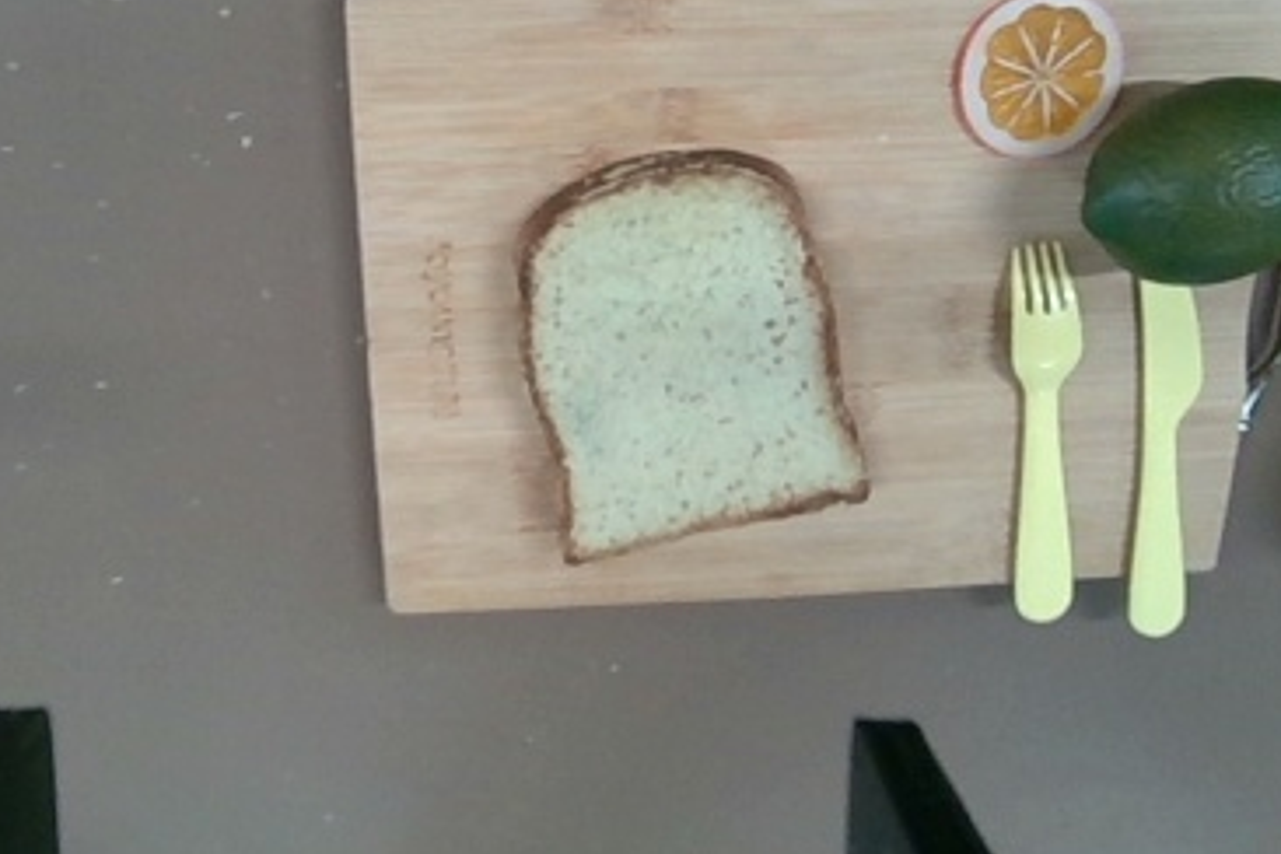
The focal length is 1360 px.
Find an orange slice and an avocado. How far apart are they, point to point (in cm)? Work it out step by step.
Orange slice: at (1041, 57), depth ≈ 45.5 cm
Avocado: at (1226, 173), depth ≈ 41.7 cm
Difference across the image ≈ 6.0 cm
Depth difference = 45.5 - 41.7 = 3.8 cm
Total distance = √(difference across the image² + depth difference²) = √(6.0² + 3.8²) = 7.1 cm
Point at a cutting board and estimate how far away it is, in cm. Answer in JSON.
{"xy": [495, 92], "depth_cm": 45.5}
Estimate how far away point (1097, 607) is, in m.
0.554
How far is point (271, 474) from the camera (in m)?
0.514
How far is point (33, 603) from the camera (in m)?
0.526
